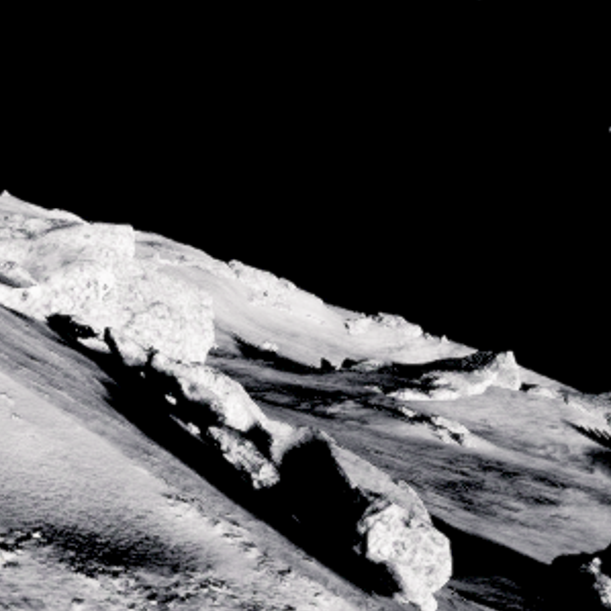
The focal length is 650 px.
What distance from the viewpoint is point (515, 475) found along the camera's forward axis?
182 ft

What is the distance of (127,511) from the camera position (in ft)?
10.3

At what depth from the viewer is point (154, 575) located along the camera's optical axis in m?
2.84

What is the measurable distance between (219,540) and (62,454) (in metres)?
0.87

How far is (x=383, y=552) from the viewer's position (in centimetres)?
357

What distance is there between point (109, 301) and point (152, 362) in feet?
10.0

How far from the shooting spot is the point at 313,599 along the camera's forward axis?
3.27 m

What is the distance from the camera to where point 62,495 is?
3.00m

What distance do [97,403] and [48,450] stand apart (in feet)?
6.53

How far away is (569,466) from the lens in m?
77.9

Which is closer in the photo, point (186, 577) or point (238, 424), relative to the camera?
point (186, 577)

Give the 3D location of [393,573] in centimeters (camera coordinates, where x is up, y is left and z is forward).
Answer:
(-133, -42, 364)

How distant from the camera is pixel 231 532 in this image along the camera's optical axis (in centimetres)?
344

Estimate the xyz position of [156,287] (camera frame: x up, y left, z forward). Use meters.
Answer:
(0.32, 2.40, 10.22)

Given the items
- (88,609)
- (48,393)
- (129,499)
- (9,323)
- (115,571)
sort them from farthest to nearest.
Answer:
(9,323), (48,393), (129,499), (115,571), (88,609)

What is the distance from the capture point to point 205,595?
2897 mm

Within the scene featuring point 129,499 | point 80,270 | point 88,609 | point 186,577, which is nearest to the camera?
point 88,609

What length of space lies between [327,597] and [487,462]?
5701 cm

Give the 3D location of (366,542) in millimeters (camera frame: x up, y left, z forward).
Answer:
(-1173, -285, 3585)

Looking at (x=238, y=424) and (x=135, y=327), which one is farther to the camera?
(x=135, y=327)

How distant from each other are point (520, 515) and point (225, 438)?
39.8 meters

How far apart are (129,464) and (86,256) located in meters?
6.63

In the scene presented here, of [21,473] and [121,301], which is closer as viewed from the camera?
[21,473]
